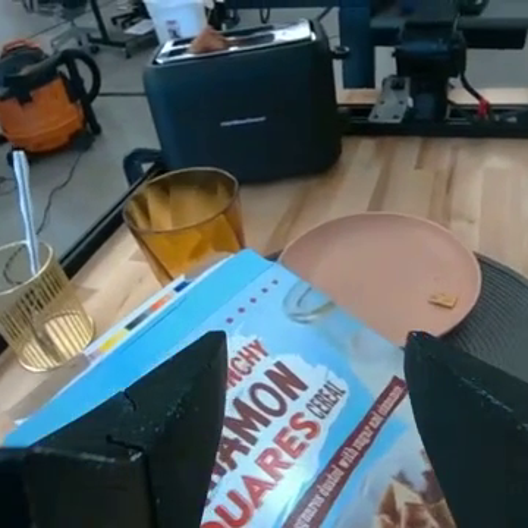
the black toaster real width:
9.3 in
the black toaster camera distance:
23.2 in
